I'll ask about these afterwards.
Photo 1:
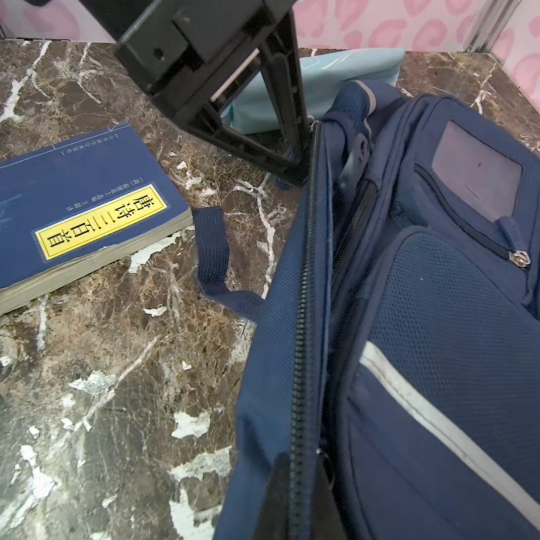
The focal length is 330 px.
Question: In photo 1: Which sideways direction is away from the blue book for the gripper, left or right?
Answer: right

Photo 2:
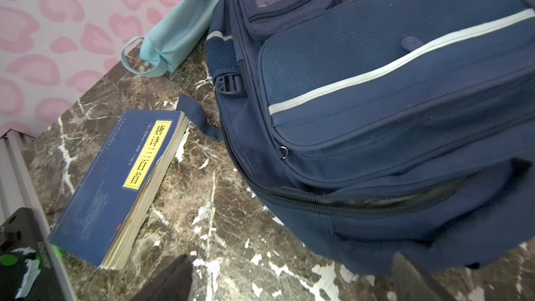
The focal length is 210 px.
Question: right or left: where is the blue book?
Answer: left

